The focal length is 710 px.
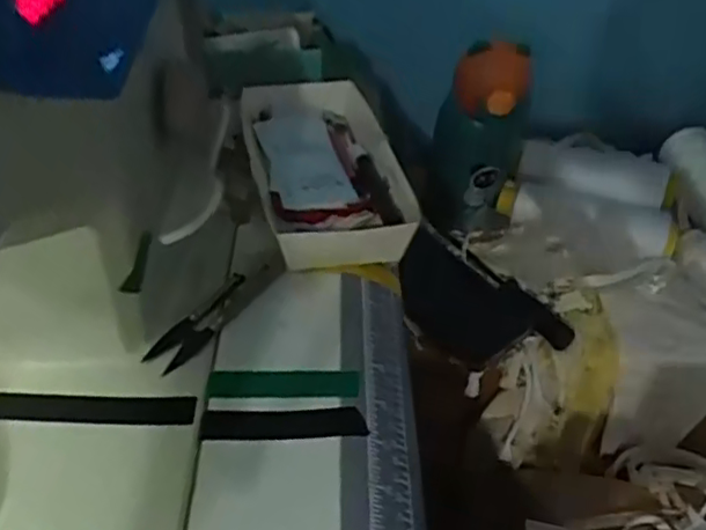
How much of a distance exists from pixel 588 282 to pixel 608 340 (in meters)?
0.059

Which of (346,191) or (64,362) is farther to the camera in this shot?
(346,191)

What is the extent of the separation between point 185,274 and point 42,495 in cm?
14.9

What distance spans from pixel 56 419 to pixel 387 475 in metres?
0.164

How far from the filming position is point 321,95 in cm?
57.1

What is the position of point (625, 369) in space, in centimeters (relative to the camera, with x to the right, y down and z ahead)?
(25.0, 9.6, 64.9)

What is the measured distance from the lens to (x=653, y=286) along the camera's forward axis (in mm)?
702

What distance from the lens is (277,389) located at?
1.191ft

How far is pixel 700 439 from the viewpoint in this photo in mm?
697

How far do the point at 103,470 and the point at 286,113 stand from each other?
0.317m

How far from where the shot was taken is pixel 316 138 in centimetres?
54.2

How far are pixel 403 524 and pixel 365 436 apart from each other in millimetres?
45

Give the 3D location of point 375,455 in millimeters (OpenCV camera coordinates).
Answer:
(11, 92, 341)

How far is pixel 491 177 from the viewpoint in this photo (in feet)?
2.419

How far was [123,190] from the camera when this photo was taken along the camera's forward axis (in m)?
0.316

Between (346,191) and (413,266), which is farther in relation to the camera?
(413,266)

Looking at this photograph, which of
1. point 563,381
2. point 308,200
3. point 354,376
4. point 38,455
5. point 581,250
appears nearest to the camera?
point 38,455

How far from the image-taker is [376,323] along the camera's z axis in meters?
0.414

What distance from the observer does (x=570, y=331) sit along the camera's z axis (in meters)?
0.638

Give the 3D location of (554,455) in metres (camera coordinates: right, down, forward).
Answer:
(0.203, 0.192, 0.713)

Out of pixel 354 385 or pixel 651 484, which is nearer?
pixel 354 385

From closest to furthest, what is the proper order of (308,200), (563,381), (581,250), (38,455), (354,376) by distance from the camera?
(38,455) → (354,376) → (308,200) → (563,381) → (581,250)

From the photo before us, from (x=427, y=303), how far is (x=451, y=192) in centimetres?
15.0
